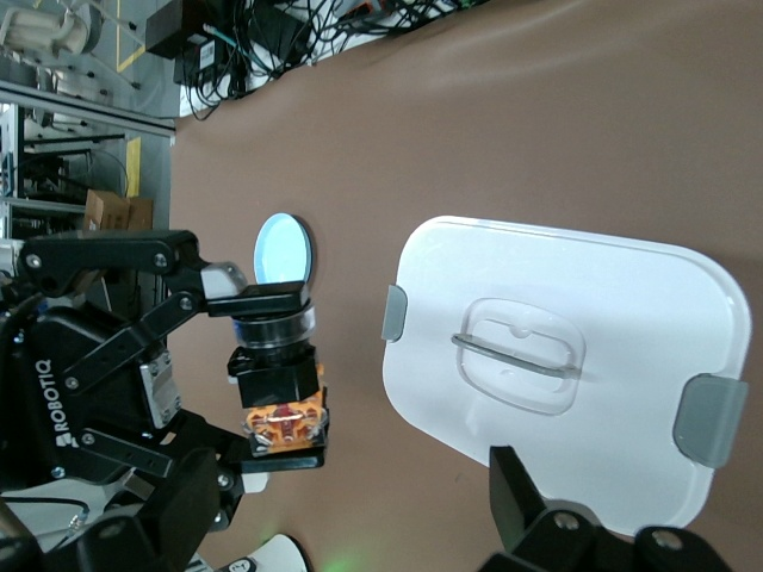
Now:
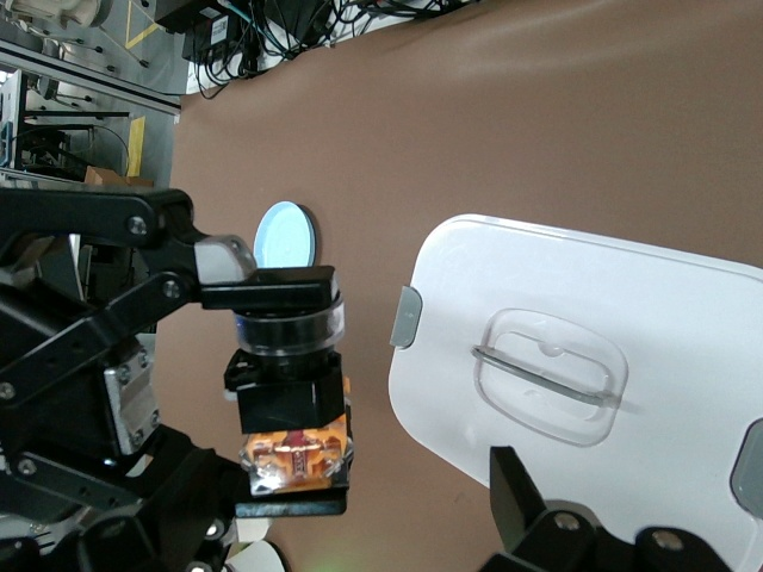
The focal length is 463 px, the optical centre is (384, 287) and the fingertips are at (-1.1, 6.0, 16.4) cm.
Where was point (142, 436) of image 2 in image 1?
[169, 415]
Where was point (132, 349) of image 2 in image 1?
[159, 350]
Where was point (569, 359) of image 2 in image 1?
[536, 339]
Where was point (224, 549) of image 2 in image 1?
[235, 501]
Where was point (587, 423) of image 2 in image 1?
[555, 395]
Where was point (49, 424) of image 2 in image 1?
[103, 407]
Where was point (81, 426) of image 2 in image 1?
[125, 407]
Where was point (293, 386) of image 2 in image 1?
[279, 371]
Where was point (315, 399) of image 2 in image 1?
[295, 380]
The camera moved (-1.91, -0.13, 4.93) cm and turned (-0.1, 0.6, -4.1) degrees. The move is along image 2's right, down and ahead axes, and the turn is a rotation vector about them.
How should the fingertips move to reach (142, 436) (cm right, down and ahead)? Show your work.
In image 1: (169, 415)
Lens distortion: small
Corrected for the turn = (169, 415) rotated by (0.1, -0.6, 4.1) degrees = (155, 399)
Disparity in y = 399 - 436 = -37 px
Pixels from centre = 399 - 287 = 112 px
Depth = (focal length * move down - pixels from centre * move ahead) / disparity = (463 * (-0.13) - 112 * 4.93) / (-37) = (-60.19 - 552.16) / (-37) = -612.35 / (-37) = 16.6 cm
Right of the camera = (x - centre x) * depth / focal length = (142 - 384) * 16.6 / 463 = -8.7 cm
Down from the camera = (y - centre y) * depth / focal length = (436 - 287) * 16.6 / 463 = 5.3 cm
From the fingertips = (right, down, depth) - fingertips = (-8.7, 5.3, 16.6) - (-1.1, 6.0, 16.4) = (-7.6, -0.7, 0.2) cm
If I closed now, would that point be between the fingertips? no
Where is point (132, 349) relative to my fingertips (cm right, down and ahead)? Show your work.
In image 1: (159, 350)
Lens distortion: small
Corrected for the turn = (159, 350) rotated by (0.1, -0.6, 4.1) degrees = (149, 333)
Disparity in x = 149 - 132 = 17 px
Pixels from centre = 149 - 384 = -235 px
Depth = (focal length * move right - pixels from centre * move ahead) / disparity = (463 * (-1.91) - (-235) * 4.93) / 17 = (-884.33 - (-1158.55)) / 17 = 274.22 / 17 = 16.1 cm
Right of the camera = (x - centre x) * depth / focal length = (132 - 384) * 16.1 / 463 = -8.8 cm
Down from the camera = (y - centre y) * depth / focal length = (349 - 287) * 16.1 / 463 = 2.2 cm
From the fingertips = (right, down, depth) - fingertips = (-8.8, 2.2, 16.1) - (-1.1, 6.0, 16.4) = (-7.7, -3.8, -0.3) cm
If I closed now, would that point be between the fingertips? no
